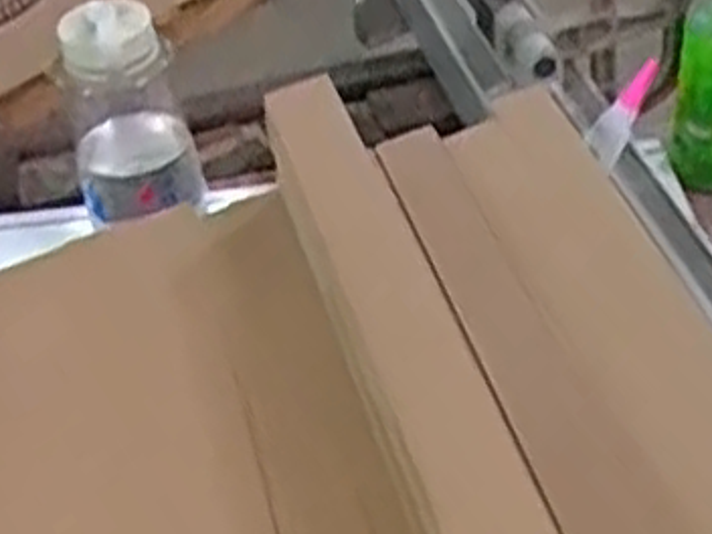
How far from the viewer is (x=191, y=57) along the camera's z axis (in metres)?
2.65

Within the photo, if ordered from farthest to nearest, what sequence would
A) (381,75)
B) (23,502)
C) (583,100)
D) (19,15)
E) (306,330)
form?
(19,15) > (381,75) > (583,100) > (306,330) > (23,502)

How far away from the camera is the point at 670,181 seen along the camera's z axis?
3.335ft

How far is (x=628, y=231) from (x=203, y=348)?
27.5 centimetres

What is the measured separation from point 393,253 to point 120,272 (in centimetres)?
16.1

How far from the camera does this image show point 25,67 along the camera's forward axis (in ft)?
4.80

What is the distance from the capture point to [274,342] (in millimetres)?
631

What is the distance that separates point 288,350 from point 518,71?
0.38 metres

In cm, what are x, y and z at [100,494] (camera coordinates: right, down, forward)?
(-11.8, 10.5, 58.8)

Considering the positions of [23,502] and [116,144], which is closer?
[23,502]

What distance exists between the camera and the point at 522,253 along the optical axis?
0.70 m

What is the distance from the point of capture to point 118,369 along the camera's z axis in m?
0.60

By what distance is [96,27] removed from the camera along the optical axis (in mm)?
810

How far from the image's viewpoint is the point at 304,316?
2.071ft

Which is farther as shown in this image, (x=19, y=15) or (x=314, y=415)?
(x=19, y=15)

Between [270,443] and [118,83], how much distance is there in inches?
13.20

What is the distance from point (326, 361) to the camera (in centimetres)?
62.9

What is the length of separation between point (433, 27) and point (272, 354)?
1.542 feet

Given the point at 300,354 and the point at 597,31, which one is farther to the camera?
the point at 597,31

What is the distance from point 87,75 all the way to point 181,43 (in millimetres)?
1787

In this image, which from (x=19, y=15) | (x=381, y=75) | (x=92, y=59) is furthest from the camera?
(x=19, y=15)

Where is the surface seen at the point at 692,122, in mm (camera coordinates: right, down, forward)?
(250, -107, 941)

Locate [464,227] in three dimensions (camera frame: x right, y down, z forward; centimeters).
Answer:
(6.0, -2.2, 70.0)
